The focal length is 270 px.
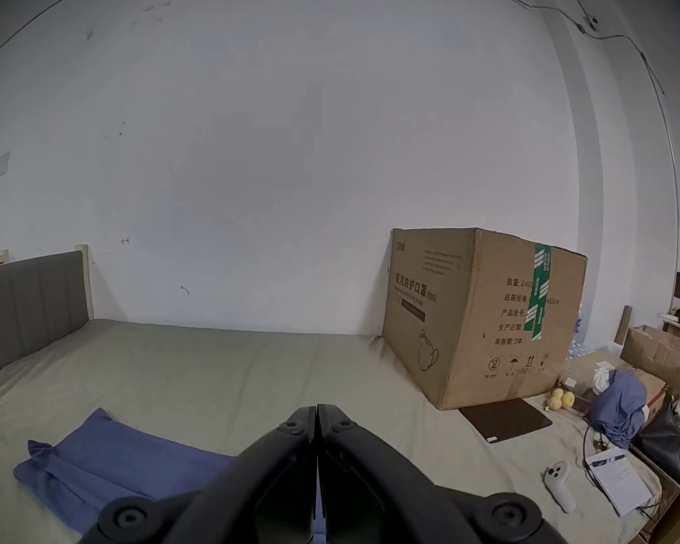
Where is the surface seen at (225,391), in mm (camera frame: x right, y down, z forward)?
(-308, 323, 629)

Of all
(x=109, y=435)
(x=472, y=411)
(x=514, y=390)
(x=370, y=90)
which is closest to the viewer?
(x=109, y=435)

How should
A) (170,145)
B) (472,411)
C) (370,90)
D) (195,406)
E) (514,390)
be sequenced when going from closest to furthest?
(195,406) → (472,411) → (514,390) → (170,145) → (370,90)

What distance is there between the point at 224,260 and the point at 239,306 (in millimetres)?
215

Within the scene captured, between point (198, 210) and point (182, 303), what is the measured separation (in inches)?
16.86

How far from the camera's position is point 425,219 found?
1197 millimetres

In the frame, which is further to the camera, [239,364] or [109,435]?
[239,364]

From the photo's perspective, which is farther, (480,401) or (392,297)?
(392,297)

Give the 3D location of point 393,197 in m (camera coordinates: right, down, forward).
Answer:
(0.242, -0.337, 1.159)

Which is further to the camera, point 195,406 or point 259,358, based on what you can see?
point 259,358

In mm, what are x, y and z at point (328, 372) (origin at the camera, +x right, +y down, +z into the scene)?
(-33, 324, 822)

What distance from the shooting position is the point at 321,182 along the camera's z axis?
1.103m

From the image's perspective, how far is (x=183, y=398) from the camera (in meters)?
0.560

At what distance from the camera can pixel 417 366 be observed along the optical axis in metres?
0.828

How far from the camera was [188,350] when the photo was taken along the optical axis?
2.749ft

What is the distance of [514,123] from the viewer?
118.4 centimetres

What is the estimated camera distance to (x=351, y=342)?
43.62 inches

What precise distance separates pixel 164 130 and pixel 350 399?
52.86 inches

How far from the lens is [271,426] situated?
52.3 cm

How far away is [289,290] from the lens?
1.148m

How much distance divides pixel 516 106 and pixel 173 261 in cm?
202.8

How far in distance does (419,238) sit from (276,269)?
599mm

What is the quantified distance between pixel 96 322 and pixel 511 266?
1.684m
